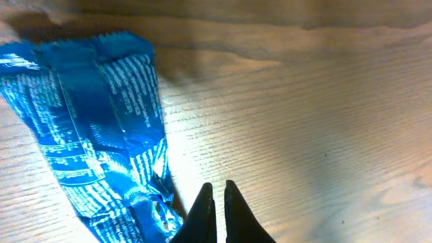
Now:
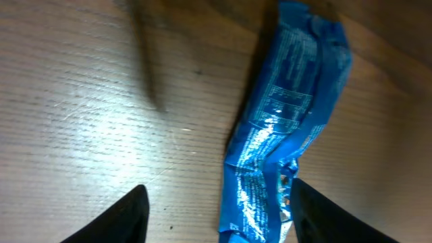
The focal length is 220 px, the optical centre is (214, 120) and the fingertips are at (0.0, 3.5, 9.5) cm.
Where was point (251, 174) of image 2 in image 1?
[111, 217]
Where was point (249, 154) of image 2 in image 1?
[89, 205]
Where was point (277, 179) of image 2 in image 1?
[150, 207]
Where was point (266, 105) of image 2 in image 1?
[52, 164]
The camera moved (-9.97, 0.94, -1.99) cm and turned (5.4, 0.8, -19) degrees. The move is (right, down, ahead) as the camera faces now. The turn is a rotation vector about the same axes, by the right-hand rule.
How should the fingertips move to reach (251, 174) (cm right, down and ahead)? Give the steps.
Match in image 1: (111, 217)
Lens distortion: small
Without the rotation = (111, 217) rotated by (-5.4, -0.8, 19) degrees = (72, 201)
Parallax in x = 72 - 251 = -179 px
Pixels from centre = 72 - 214 = -142 px
Depth = (focal length * move right - pixels from centre * move ahead) / parallax = (220 * (-9.97) - (-142) * (-1.99)) / (-179) = (-2193.4 - 282.58) / (-179) = -2475.98 / (-179) = 13.8 cm
Right of the camera = (x - centre x) * depth / focal length = (251 - 214) * 13.8 / 220 = 2.3 cm
Down from the camera = (y - centre y) * depth / focal length = (174 - 120) * 13.8 / 220 = 3.4 cm
From the fingertips = (right, down, depth) - fingertips = (2.3, 3.4, 13.8) - (0.0, 3.5, 9.5) = (2.3, -0.1, 4.3) cm
Between the fingers? no
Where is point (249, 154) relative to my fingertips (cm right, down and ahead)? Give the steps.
Match in image 1: (89, 205)
Lens distortion: small
Without the rotation = (89, 205) rotated by (-5.4, -0.8, 19) degrees = (55, 182)
Parallax in x = 55 - 249 = -194 px
Pixels from centre = 55 - 214 = -159 px
Depth = (focal length * move right - pixels from centre * move ahead) / parallax = (220 * (-9.97) - (-159) * (-1.99)) / (-194) = (-2193.4 - 316.41) / (-194) = -2509.81 / (-194) = 12.9 cm
Right of the camera = (x - centre x) * depth / focal length = (249 - 214) * 12.9 / 220 = 2.1 cm
Down from the camera = (y - centre y) * depth / focal length = (154 - 120) * 12.9 / 220 = 2.0 cm
From the fingertips = (right, down, depth) - fingertips = (2.1, 2.0, 12.9) - (0.0, 3.5, 9.5) = (2.1, -1.5, 3.4) cm
Between the fingers? no
